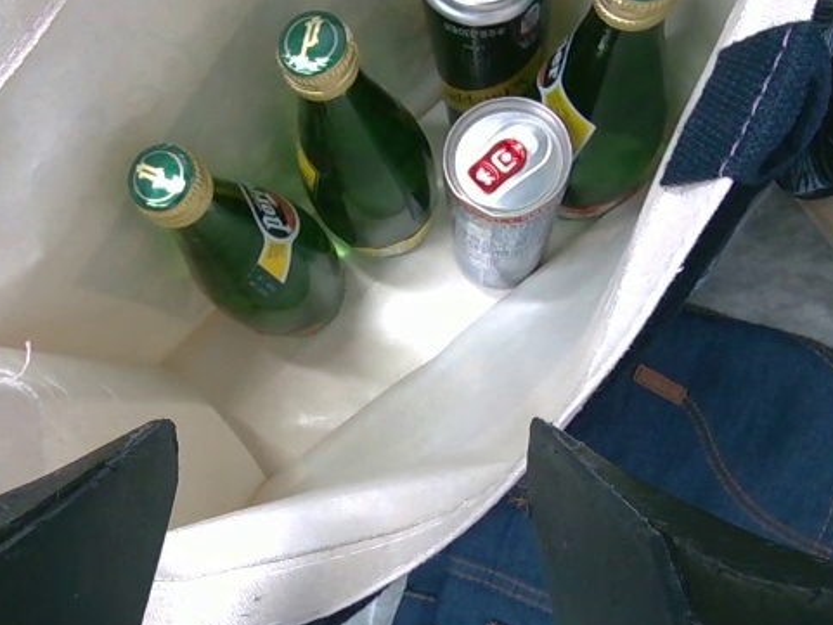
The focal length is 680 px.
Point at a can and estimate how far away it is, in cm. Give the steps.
Location: (506, 151)
Edge pixels: (445, 173), (556, 208)
Size in pixels = sqrt((556 - 445)^2 + (208 - 173)^2) = 116 px
True size: about 4.8 cm
Depth = focal length * true size / size in pixels = 680 * 4.8 / 116 = 28.1 cm
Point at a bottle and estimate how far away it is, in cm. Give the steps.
Location: (260, 255)
Edge pixels: (201, 288), (265, 191)
Size in pixels = sqrt((265 - 201)^2 + (288 - 191)^2) = 116 px
True size: about 5.3 cm
Depth = focal length * true size / size in pixels = 680 * 5.3 / 116 = 31.1 cm
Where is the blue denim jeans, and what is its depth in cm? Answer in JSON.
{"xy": [776, 431], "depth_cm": 34.3}
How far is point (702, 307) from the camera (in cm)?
36.8
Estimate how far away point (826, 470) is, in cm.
33.6
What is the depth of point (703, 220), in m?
0.15
